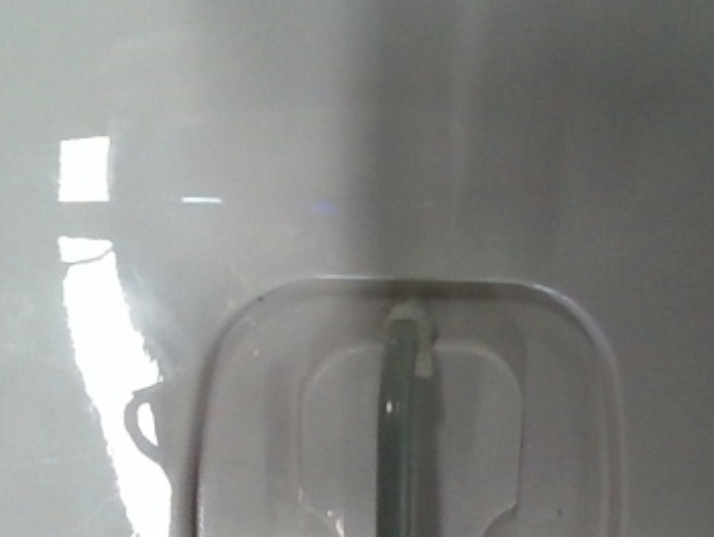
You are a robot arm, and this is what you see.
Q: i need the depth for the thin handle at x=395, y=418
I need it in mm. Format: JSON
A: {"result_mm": 200}
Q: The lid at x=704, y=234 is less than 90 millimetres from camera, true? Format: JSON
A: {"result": false}
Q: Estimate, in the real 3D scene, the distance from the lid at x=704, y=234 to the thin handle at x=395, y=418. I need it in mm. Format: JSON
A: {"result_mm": 112}
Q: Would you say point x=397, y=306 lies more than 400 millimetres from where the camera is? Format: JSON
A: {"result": false}
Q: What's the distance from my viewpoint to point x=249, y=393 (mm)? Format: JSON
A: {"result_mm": 229}
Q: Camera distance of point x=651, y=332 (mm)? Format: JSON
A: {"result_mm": 232}
